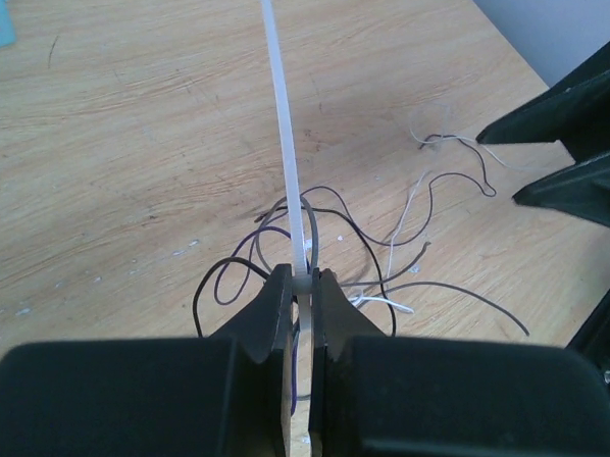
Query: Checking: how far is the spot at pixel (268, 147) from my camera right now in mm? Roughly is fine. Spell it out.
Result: four hundred twelve millimetres
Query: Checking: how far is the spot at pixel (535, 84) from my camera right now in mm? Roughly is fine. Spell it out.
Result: six hundred thirty millimetres
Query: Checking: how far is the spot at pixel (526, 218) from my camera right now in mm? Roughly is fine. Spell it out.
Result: four hundred ninety-eight millimetres
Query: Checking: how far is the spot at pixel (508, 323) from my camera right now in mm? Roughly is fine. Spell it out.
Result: four hundred twenty-four millimetres
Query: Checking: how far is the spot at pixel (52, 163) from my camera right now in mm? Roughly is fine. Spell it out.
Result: three hundred thirty-two millimetres
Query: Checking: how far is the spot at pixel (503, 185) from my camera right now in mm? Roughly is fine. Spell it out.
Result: five hundred nine millimetres
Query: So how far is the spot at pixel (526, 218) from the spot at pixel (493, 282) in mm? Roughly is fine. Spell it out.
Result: one hundred sixteen millimetres
